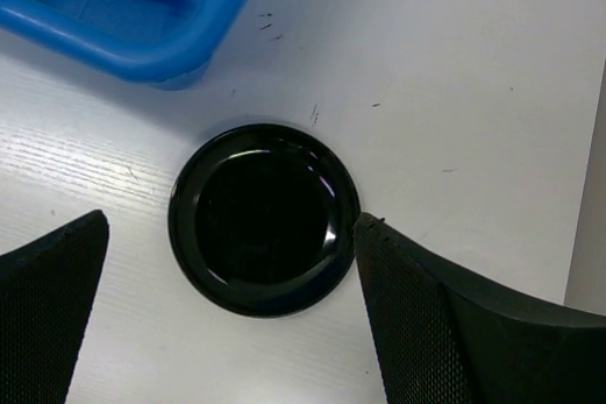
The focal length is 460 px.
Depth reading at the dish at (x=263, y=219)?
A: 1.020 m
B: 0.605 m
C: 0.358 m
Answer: C: 0.358 m
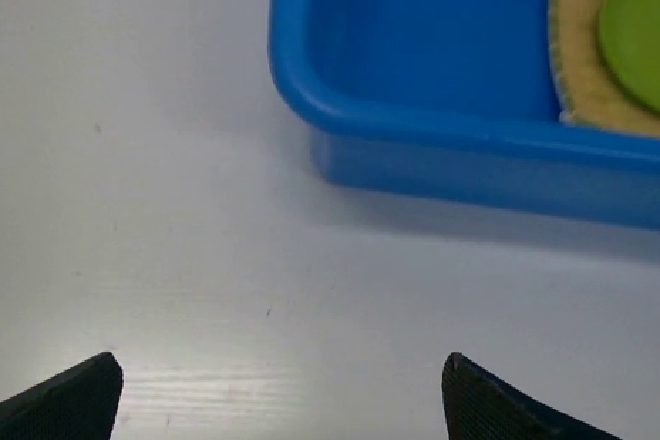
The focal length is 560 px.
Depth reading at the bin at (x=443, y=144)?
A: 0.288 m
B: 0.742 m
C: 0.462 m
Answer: A: 0.288 m
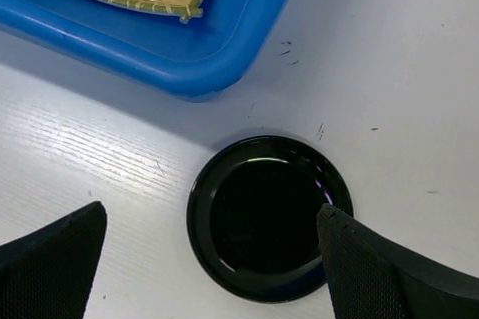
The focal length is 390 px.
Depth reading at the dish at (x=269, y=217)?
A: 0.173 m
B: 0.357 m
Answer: B: 0.357 m
